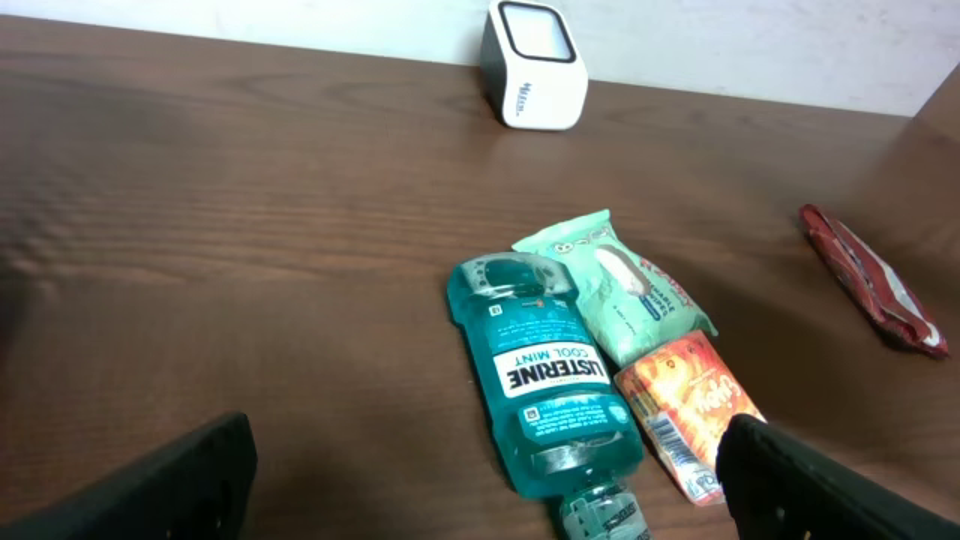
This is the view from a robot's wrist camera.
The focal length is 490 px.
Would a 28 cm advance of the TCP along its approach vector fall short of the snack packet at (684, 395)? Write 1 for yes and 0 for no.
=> 0
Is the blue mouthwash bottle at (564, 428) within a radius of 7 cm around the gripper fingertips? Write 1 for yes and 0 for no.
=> 0
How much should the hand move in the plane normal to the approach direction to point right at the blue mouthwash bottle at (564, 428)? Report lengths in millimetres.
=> right 36 mm, down 82 mm
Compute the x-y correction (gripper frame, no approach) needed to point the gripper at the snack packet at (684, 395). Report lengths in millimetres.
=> right 99 mm, down 87 mm
